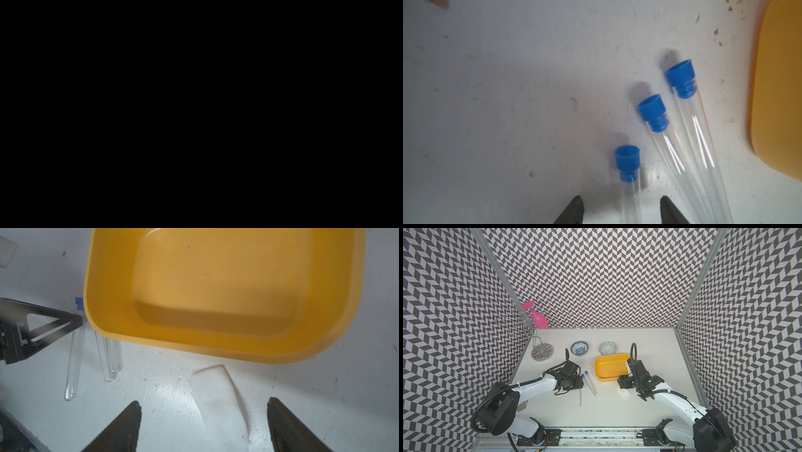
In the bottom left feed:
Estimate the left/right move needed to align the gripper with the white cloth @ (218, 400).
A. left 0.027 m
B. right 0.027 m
B

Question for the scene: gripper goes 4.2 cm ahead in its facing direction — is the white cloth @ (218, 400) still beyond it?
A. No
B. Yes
B

